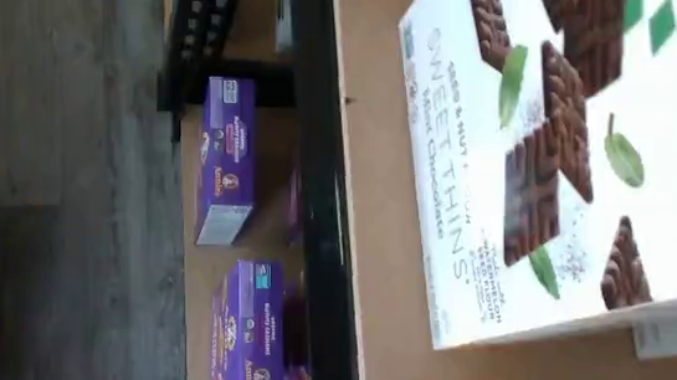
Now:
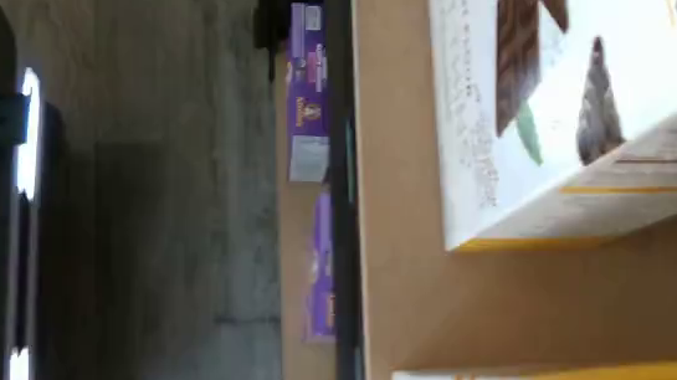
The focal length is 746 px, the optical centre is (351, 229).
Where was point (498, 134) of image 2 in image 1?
[507, 264]
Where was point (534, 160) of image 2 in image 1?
[551, 294]
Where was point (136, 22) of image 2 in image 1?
[32, 82]
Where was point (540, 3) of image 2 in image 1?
[560, 172]
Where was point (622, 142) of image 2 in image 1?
[650, 300]
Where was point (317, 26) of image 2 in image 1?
[234, 99]
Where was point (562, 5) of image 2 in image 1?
[585, 181]
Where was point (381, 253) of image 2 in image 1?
[380, 354]
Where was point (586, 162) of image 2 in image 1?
[611, 307]
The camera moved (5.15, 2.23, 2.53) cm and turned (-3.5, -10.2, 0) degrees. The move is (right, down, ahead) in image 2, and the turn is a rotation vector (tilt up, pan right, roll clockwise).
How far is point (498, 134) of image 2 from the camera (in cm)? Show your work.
Same point in image 1: (507, 264)
Lens distortion: small
Without the rotation = (507, 264) rotated by (3.5, 10.2, 0) degrees = (652, 219)
Disparity in x = 652 - 498 = 154 px
Pixels from centre = 652 - 351 = 301 px
Depth = (focal length * move right - pixels from centre * move ahead) / disparity = (746 * 5.15 - 301 * 2.53) / 154 = (3841.9 - 761.53) / 154 = 3080.37 / 154 = 20.0 cm
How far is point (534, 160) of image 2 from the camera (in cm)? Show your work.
Same point in image 1: (551, 294)
Lens distortion: small
Without the rotation = (551, 294) rotated by (3.5, 10.2, 0) degrees = (701, 251)
Disparity in x = 701 - 534 = 167 px
Pixels from centre = 701 - 351 = 350 px
Depth = (focal length * move right - pixels from centre * move ahead) / disparity = (746 * 5.15 - 350 * 2.53) / 167 = (3841.9 - 885.5) / 167 = 2956.4 / 167 = 17.7 cm
